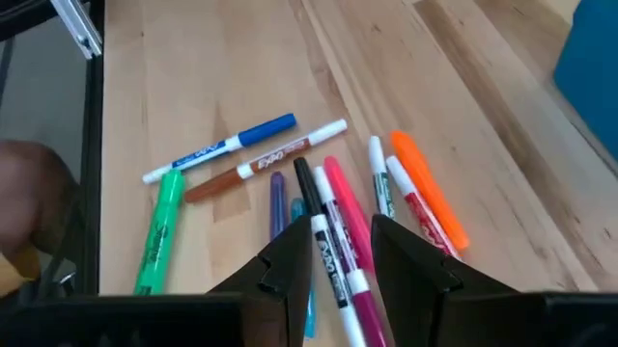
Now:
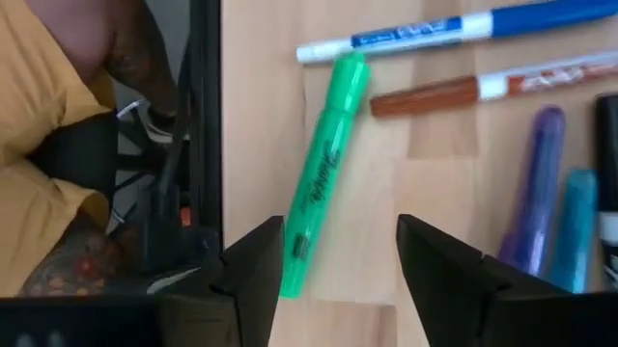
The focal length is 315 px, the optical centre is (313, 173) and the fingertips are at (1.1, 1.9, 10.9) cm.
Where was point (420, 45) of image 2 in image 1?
[208, 158]
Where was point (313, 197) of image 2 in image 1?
[151, 259]
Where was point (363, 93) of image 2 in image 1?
[180, 190]
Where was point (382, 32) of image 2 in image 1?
[188, 156]
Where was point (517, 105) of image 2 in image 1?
[263, 176]
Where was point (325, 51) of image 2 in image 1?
[159, 174]
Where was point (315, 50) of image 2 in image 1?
[153, 175]
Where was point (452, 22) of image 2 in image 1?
[221, 143]
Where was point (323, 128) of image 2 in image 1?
[156, 216]
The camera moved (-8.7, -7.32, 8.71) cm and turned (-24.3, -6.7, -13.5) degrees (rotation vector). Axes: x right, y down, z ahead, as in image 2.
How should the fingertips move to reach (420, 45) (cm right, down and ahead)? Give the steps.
Same point in image 1: (208, 158)
Lens distortion: small
With the camera's turn undone = (208, 158) rotated by (24.3, 6.7, 13.5) degrees = (260, -7)
Parallax in x = 260 - 420 = -160 px
Pixels from centre = 260 - 313 = -53 px
Depth = (focal length × move right - pixels from centre × move ahead) / parallax = (315 × (-8.7) - (-53) × 8.71) / (-160) = (-2740.5 - (-461.63)) / (-160) = -2278.87 / (-160) = 14.2 cm
Right of the camera = (x - centre x) × depth / focal length = (420 - 313) × 14.2 / 315 = 4.8 cm
Down from the camera = (y - centre y) × depth / focal length = (45 - 173) × 14.2 / 315 = -5.8 cm
From the fingertips = (right, down, depth) - fingertips = (4.8, -5.8, 14.2) - (1.1, 1.9, 10.9) = (3.7, -7.7, 3.3) cm
Would the fingertips close on that exact spot? no
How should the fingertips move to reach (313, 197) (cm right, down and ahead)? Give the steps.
Same point in image 1: (151, 259)
Lens distortion: small
With the camera's turn undone = (151, 259) rotated by (24.3, 6.7, 13.5) degrees = (196, 89)
Parallax in x = 196 - 313 = -117 px
Pixels from centre = 196 - 313 = -117 px
Depth = (focal length × move right - pixels from centre × move ahead) / parallax = (315 × (-8.7) - (-117) × 8.71) / (-117) = (-2740.5 - (-1019.07)) / (-117) = -1721.43 / (-117) = 14.7 cm
Right of the camera = (x - centre x) × depth / focal length = (313 - 313) × 14.7 / 315 = 0.0 cm
Down from the camera = (y - centre y) × depth / focal length = (197 - 173) × 14.7 / 315 = 1.1 cm
From the fingertips = (right, down, depth) - fingertips = (0.0, 1.1, 14.7) - (1.1, 1.9, 10.9) = (-1.1, -0.8, 3.8) cm
Would the fingertips close on that exact spot? no
